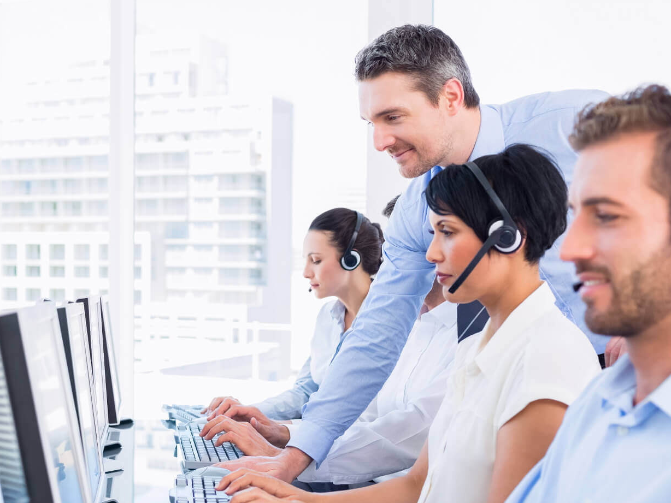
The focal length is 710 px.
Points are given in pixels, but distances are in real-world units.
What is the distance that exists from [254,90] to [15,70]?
298 centimetres

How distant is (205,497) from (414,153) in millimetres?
835

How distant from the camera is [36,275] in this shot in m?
9.44

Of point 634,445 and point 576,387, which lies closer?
point 634,445

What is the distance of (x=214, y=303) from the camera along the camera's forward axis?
35.3ft

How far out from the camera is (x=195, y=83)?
27.9 ft

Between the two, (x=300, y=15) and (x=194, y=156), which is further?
(x=194, y=156)

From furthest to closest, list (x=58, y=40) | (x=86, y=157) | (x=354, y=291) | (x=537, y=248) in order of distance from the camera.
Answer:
(x=86, y=157)
(x=58, y=40)
(x=354, y=291)
(x=537, y=248)

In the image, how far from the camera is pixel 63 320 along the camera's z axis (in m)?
1.26

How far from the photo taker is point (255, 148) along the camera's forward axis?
26.5 feet

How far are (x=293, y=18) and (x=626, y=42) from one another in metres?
4.00

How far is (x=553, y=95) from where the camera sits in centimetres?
163

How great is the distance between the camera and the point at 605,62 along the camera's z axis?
9.74ft

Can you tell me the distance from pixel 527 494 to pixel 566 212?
525 mm

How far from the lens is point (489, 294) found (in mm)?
1216

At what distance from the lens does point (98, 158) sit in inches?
384

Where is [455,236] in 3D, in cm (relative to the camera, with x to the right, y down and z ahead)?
(21, -3, 125)

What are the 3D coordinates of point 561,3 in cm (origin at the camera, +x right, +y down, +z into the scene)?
(99, -108, 309)

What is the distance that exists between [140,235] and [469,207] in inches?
111

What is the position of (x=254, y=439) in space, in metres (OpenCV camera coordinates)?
(-0.20, 0.46, 1.72)

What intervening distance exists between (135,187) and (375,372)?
2.37 m

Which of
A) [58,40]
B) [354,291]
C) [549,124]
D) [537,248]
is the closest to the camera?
[537,248]

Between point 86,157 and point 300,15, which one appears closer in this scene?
point 300,15
